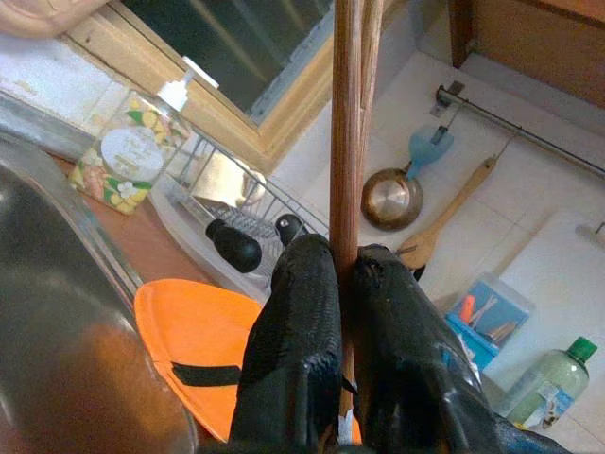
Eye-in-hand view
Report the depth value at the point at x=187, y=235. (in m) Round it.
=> 0.47 m.
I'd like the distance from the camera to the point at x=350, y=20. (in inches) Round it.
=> 3 in.
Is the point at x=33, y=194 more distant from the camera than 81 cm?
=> No.
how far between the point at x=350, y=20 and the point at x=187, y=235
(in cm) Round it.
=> 42 cm.
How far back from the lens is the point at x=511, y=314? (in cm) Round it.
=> 66 cm.
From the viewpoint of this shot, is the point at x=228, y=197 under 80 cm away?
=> Yes.
